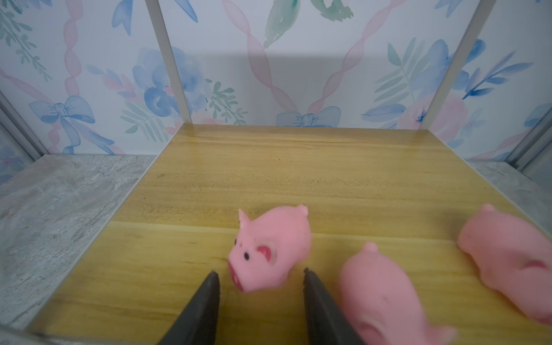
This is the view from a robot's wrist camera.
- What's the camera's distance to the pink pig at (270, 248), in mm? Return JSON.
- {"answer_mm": 92}
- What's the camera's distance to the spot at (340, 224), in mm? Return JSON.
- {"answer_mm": 131}
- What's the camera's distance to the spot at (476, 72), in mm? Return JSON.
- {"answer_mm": 375}
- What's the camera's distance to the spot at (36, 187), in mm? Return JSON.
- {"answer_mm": 401}
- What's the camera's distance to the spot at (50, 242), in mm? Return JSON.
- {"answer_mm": 309}
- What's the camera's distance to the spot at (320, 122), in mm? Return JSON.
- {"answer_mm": 445}
